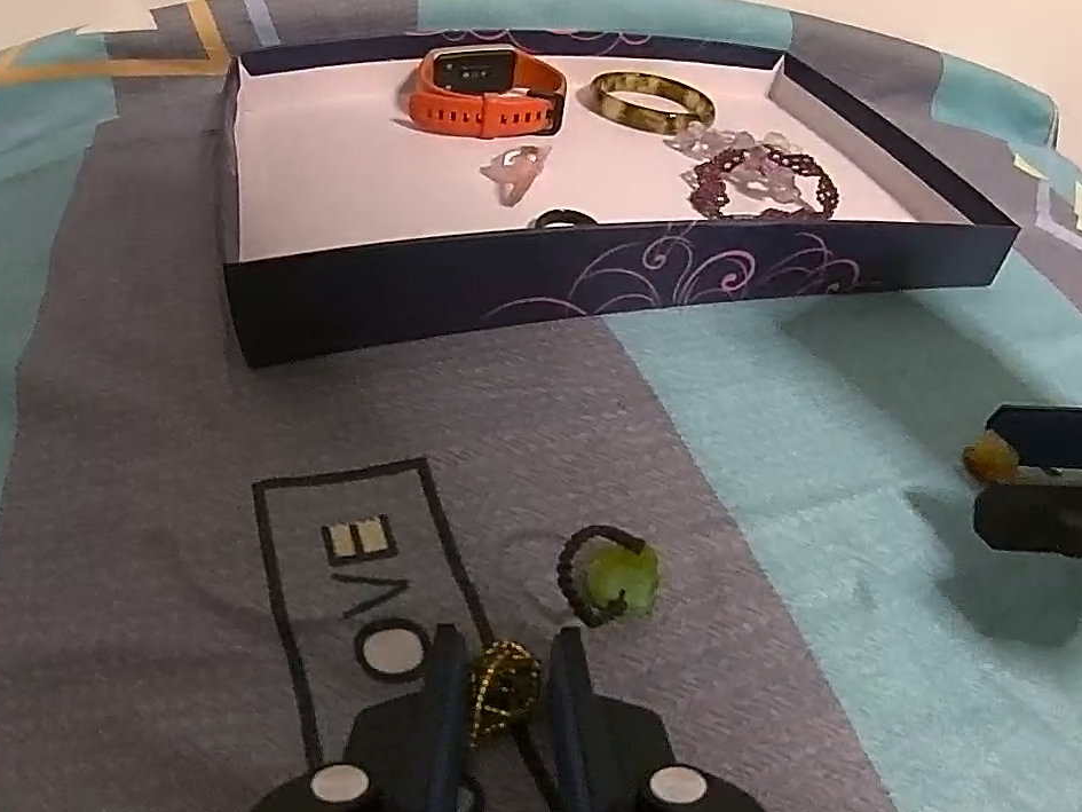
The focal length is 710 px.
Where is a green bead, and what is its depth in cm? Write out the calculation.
Position in the image: (615, 574)
Opposite edges: (582, 577), (658, 581)
Span in the image = √((658 − 582)² + (581 − 577)²) = 76 px
Real span ≈ 1.5 cm
Depth = focal length × real span / span in the image = 710 × 1.5 / 76 = 14.0 cm
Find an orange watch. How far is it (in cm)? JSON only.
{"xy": [495, 109], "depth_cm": 25.5}
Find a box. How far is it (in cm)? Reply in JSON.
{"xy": [418, 269], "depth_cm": 16.8}
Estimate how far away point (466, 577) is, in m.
0.142
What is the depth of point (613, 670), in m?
0.131
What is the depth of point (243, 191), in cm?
22.9
